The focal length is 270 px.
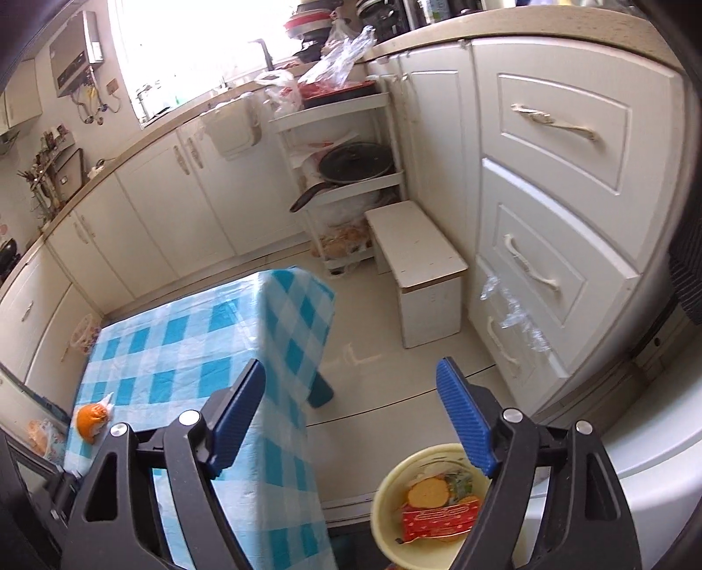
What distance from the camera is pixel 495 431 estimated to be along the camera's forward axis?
68 mm

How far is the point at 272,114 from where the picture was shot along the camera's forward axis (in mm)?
671

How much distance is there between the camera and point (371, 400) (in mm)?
686

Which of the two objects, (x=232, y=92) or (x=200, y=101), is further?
(x=200, y=101)

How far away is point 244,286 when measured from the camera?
43.1cm

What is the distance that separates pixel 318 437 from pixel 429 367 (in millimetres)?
359

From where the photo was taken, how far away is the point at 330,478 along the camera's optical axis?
55.4 centimetres

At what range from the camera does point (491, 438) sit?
0.066 meters

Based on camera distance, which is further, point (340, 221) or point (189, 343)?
point (340, 221)

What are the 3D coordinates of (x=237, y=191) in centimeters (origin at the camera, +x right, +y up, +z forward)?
(-46.3, 41.7, 97.4)

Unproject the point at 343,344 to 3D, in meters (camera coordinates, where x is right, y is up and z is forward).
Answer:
(-0.023, -0.158, 0.830)

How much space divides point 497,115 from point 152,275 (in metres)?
1.532

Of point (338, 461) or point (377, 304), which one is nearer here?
point (338, 461)

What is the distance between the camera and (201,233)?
3.481 ft

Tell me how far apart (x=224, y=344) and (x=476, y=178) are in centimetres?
52.3

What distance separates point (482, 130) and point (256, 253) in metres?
1.084

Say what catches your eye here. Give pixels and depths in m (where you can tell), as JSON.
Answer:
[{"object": "white appliance", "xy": [650, 482]}, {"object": "white step stool", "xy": [421, 272], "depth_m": 0.609}, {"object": "pale yellow bin", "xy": [397, 496], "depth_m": 0.378}, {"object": "blue-checked table", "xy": [176, 351], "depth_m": 0.365}, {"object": "pan", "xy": [351, 167], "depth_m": 0.858}, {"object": "red wrapper", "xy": [439, 518]}]

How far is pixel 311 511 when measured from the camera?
0.317 m
